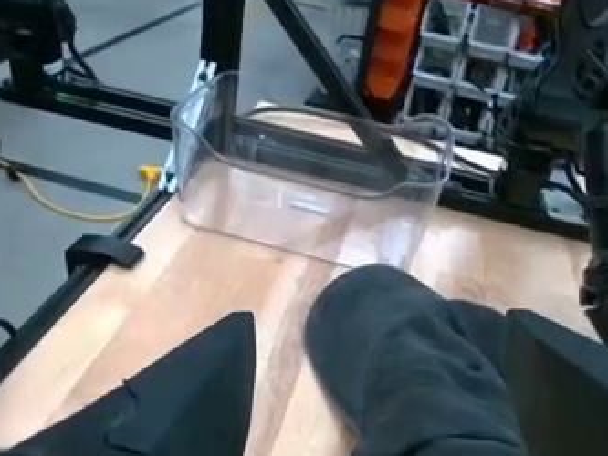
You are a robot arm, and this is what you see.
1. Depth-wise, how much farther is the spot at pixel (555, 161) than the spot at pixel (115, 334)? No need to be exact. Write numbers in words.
Twenty centimetres.
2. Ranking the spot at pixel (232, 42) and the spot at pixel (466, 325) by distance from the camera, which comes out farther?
The spot at pixel (232, 42).
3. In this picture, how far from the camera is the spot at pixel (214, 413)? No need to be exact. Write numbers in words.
Eight centimetres.
